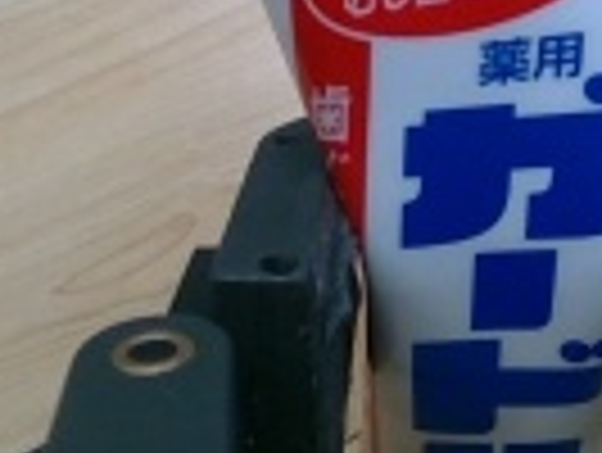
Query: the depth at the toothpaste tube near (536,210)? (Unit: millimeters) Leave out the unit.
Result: 80
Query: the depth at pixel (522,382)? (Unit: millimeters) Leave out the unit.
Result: 88
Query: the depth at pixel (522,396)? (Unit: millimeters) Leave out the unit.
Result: 88
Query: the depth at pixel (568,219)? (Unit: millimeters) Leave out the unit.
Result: 80
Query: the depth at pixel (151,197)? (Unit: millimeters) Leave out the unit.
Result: 250
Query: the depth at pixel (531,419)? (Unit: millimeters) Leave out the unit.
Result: 89
